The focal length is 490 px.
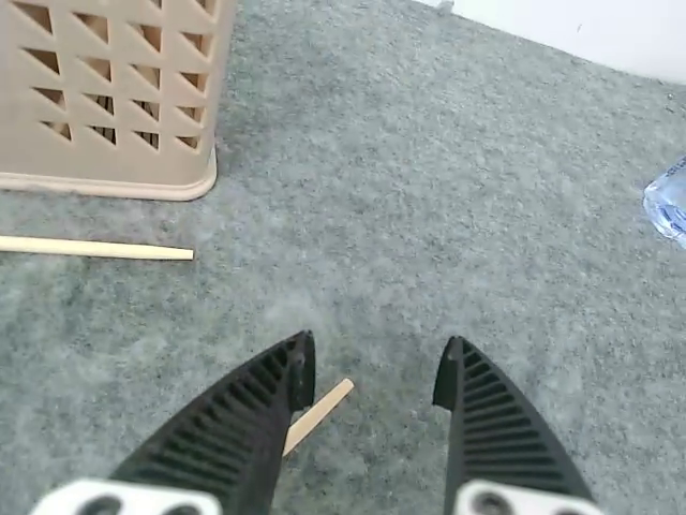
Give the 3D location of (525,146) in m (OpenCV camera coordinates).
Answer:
(0.111, -0.064, 0.287)

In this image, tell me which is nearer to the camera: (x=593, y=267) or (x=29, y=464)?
(x=29, y=464)

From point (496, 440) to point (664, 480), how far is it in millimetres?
156

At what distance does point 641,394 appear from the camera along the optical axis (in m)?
0.215

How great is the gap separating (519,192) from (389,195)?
77 millimetres

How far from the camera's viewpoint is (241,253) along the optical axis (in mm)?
201

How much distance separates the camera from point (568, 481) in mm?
80

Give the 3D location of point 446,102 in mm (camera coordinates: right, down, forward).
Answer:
(65, -91, 290)

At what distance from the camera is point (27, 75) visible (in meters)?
0.148

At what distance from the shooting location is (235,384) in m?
0.105

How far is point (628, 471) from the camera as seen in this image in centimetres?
19.2

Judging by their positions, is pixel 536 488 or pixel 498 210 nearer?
pixel 536 488

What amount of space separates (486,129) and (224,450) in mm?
250

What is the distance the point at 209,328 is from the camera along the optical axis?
0.181m

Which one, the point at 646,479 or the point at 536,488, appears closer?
the point at 536,488

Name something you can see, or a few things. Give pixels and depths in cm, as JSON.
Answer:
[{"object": "chopstick", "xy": [97, 247], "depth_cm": 18.4}]

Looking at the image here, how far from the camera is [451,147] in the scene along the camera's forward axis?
269 mm

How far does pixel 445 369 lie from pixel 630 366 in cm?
14.8
